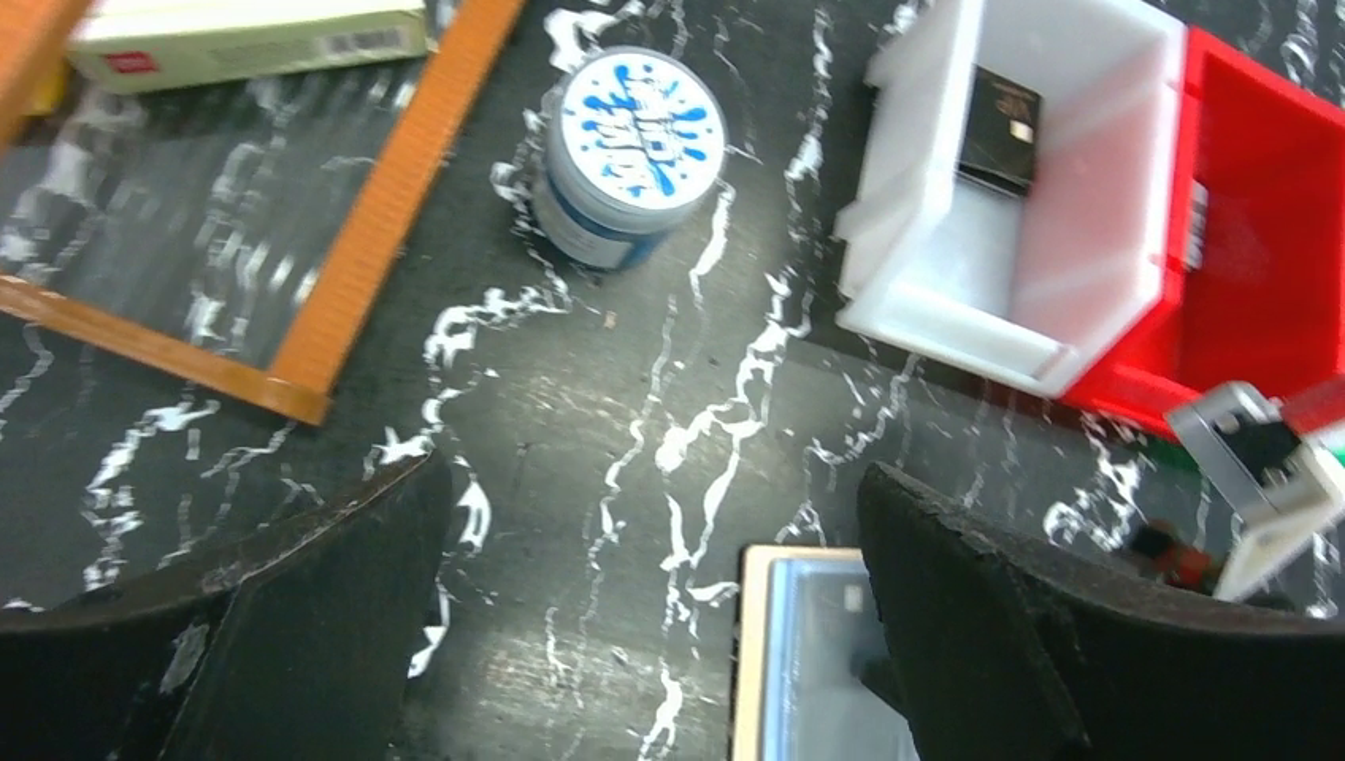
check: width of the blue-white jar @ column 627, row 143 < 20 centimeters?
Yes
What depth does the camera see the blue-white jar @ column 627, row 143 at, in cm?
24.1
